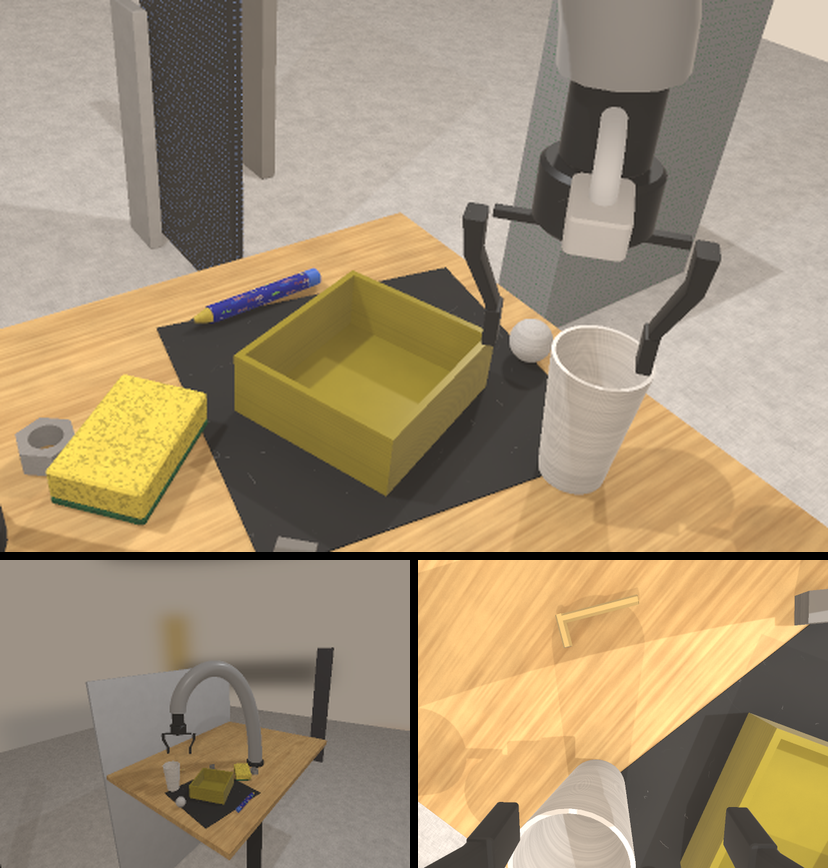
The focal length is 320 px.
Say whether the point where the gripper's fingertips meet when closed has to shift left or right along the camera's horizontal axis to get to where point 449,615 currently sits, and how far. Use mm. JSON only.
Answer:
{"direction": "left", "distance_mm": 150}

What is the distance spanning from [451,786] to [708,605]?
0.29m

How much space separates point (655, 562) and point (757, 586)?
0.280ft

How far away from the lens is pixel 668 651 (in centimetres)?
27.1

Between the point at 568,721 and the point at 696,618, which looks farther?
the point at 568,721

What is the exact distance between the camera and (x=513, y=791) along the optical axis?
30.3 centimetres

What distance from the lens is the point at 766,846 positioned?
0.365 feet

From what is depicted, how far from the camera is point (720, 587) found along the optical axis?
0.26m

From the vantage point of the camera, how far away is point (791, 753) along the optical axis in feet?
0.91

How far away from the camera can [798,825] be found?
29.0cm

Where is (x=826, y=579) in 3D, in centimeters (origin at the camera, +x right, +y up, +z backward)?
(16.4, 10.8, -25.4)

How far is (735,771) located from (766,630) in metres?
0.12

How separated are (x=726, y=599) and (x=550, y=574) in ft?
0.48

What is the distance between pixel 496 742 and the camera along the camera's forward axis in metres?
0.29

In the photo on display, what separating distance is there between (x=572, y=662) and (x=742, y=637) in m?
0.15

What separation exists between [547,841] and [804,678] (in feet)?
0.80

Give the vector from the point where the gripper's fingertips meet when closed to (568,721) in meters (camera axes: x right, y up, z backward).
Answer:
(-0.049, 0.042, -0.147)

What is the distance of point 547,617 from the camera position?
270mm

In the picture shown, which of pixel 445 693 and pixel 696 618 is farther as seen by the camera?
pixel 445 693

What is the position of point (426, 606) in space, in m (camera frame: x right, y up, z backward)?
(-0.170, 0.093, -0.274)

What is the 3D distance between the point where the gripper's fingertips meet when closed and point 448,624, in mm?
239

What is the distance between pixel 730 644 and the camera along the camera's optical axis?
267 millimetres

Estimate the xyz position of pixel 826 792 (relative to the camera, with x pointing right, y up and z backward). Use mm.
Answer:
(182, -70, -283)
